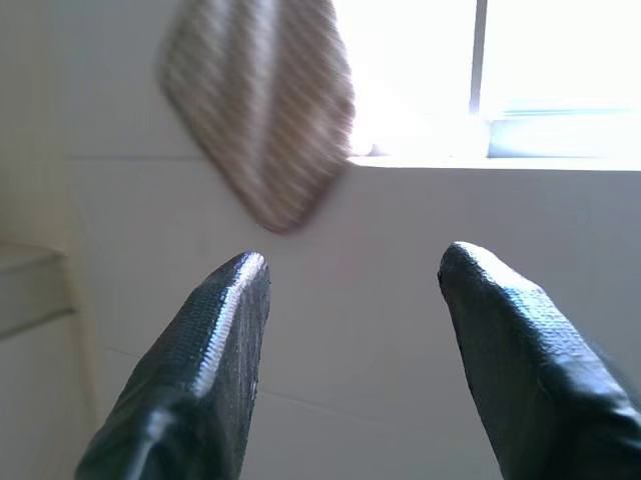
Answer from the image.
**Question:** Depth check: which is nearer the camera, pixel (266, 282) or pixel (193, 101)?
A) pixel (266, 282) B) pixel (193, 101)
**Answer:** A

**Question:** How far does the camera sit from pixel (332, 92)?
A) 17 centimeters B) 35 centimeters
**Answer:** B

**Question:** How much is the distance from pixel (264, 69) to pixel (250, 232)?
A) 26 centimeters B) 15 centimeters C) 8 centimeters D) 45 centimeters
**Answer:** B

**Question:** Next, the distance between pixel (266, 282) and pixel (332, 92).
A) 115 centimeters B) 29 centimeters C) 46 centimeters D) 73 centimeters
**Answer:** B

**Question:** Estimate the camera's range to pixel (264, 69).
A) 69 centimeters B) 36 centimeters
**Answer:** B

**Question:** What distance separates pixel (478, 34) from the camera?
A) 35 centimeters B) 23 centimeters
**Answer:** A

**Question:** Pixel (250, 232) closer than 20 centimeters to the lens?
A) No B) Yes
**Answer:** A

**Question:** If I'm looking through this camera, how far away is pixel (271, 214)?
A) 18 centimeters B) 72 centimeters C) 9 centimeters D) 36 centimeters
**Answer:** D

